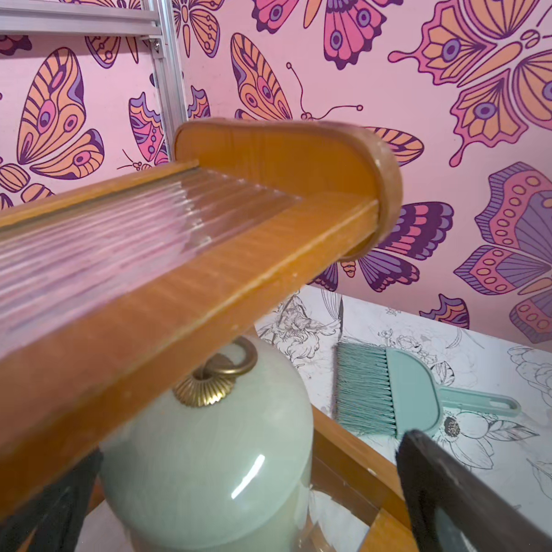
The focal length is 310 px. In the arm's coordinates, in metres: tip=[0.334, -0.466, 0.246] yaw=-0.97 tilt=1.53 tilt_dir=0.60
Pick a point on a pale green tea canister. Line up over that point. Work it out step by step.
Pale green tea canister: at (205, 478)
Where the gripper would land: (250, 445)
Gap right in the picture ≈ -0.012 m
Gap up in the picture ≈ -0.009 m
Picture right, in the arm's axes = (cos(yaw), sin(yaw)) = (cos(-0.97), sin(-0.97)) = (0.565, -0.825)
Picture up, in the arm's axes = (-sin(yaw), cos(yaw)) = (0.825, 0.565)
Move = gap right × picture right + gap up × picture up = -0.012 × (0.565, -0.825) + (-0.009) × (0.825, 0.565) = (-0.014, 0.005) m
Goal = tip + move = (0.334, -0.466) + (-0.014, 0.005) = (0.320, -0.461) m
Length of the move = √((-0.014)² + 0.005²) = 0.015 m
Lined up before the move (within 0.02 m)? 0.015 < 0.02, so yes
